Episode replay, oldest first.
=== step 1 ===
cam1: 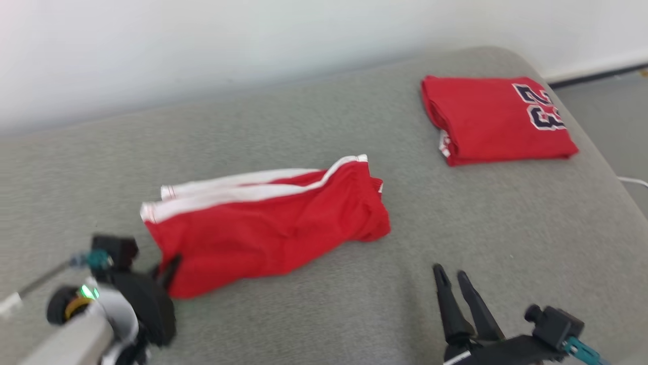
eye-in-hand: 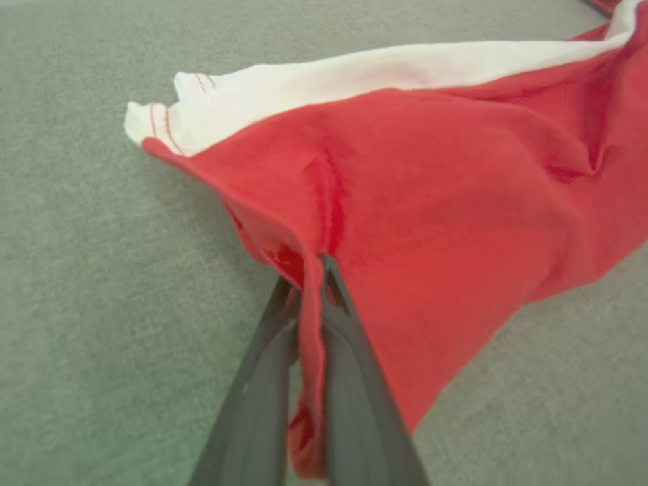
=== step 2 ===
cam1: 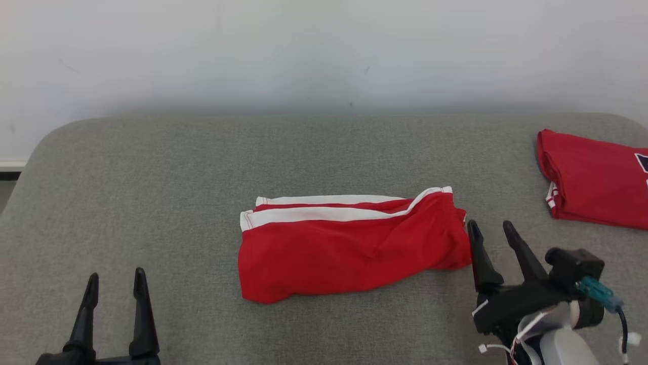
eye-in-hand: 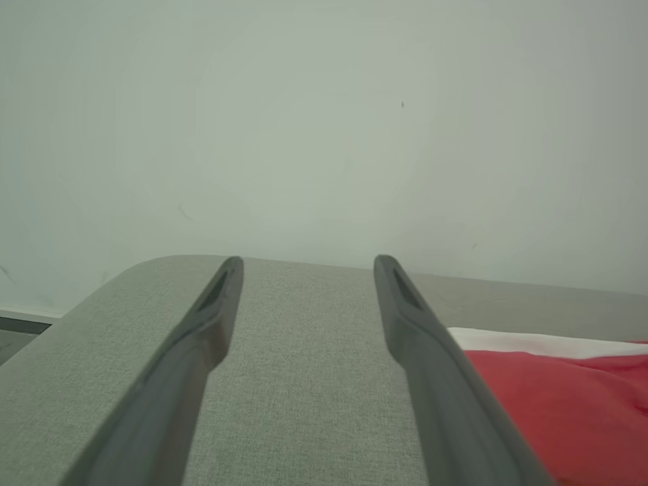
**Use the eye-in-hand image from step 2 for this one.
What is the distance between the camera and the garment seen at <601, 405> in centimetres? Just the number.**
23.2

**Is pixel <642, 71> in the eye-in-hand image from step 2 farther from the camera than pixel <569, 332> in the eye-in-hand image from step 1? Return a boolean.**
True

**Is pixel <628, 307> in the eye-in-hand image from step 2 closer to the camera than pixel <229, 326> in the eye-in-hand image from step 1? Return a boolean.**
False

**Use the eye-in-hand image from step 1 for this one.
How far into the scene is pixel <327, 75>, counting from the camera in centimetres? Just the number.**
14.7

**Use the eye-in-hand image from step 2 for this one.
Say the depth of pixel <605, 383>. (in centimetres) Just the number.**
24.6

